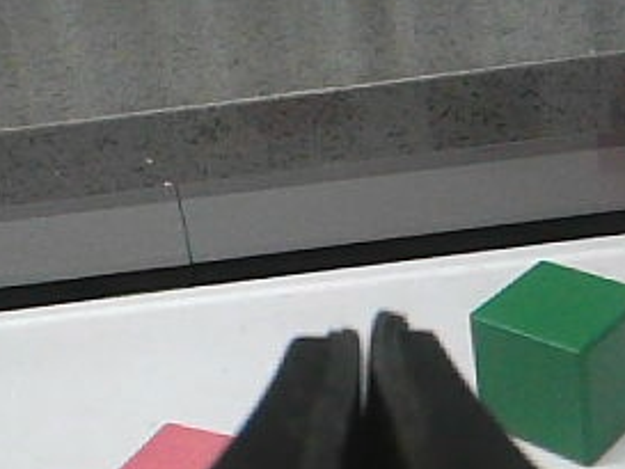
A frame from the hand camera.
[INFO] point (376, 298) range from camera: 543 millimetres
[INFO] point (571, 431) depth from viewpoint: 408 millimetres
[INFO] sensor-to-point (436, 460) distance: 91 millimetres
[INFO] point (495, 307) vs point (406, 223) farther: point (406, 223)
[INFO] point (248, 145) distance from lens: 542 millimetres
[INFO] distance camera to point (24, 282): 593 millimetres
